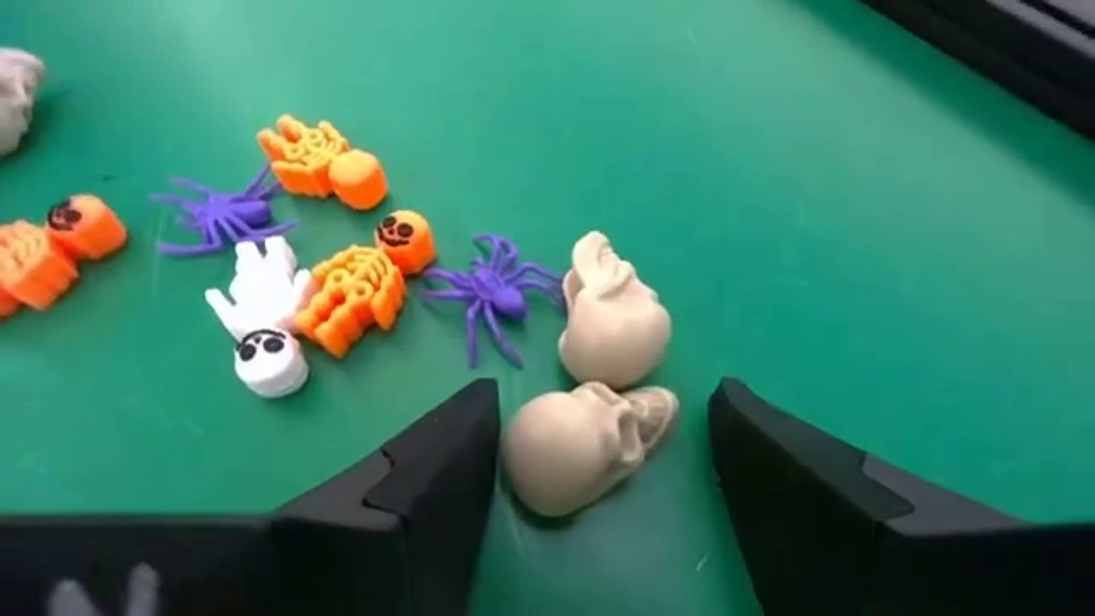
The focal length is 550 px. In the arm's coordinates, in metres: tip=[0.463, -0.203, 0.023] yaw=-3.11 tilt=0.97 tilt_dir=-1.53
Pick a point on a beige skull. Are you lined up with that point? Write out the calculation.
Beige skull: at (580, 440)
Where the gripper would land if it went straight down: (605, 403)
Offset right in the image ≈ -0.005 m
Offset up in the image ≈ -0.014 m
Image right, in the arm's axes = (cos(yaw), sin(yaw)) = (cos(-3.11), sin(-3.11)) = (-1.000, -0.032)
Image up, in the arm's axes = (-sin(yaw), cos(yaw)) = (0.032, -1.000)
Move = offset right × image right + offset up × image up = -0.005 × (-1.000, -0.032) + (-0.014) × (0.032, -1.000) = (0.005, 0.014) m
New position = tip + move = (0.463, -0.203) + (0.005, 0.014) = (0.468, -0.189) m
Length of the move = √(0.005² + 0.014²) = 0.015 m
Lined up (within 0.02 m)? 0.015 < 0.02, so yes
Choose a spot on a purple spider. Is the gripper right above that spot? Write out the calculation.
Purple spider: at (495, 293)
Where the gripper would land if it went straight down: (605, 403)
Offset right in the image ≈ -0.022 m
Offset up in the image ≈ 0.022 m
Image right, in the arm's axes = (cos(yaw), sin(yaw)) = (cos(-3.11), sin(-3.11)) = (-1.000, -0.032)
Image up, in the arm's axes = (-sin(yaw), cos(yaw)) = (0.032, -1.000)
Move = offset right × image right + offset up × image up = -0.022 × (-1.000, -0.032) + 0.022 × (0.032, -1.000) = (0.023, -0.021) m
New position = tip + move = (0.463, -0.203) + (0.023, -0.021) = (0.486, -0.224) m
Length of the move = √(0.023² + (-0.021)²) = 0.031 m
Lined up (within 0.02 m)? 0.031 ≥ 0.02, so no
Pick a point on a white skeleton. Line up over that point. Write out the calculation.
White skeleton: at (266, 320)
Where the gripper would land if it went straight down: (605, 403)
Offset right in the image ≈ -0.068 m
Offset up in the image ≈ 0.013 m
Image right, in the arm's axes = (cos(yaw), sin(yaw)) = (cos(-3.11), sin(-3.11)) = (-1.000, -0.032)
Image up, in the arm's axes = (-sin(yaw), cos(yaw)) = (0.032, -1.000)
Move = offset right × image right + offset up × image up = -0.068 × (-1.000, -0.032) + 0.013 × (0.032, -1.000) = (0.068, -0.011) m
New position = tip + move = (0.463, -0.203) + (0.068, -0.011) = (0.531, -0.214) m
Length of the move = √(0.068² + (-0.011)²) = 0.069 m
Already lined up (within 0.02 m)? 0.069 ≥ 0.02, so no
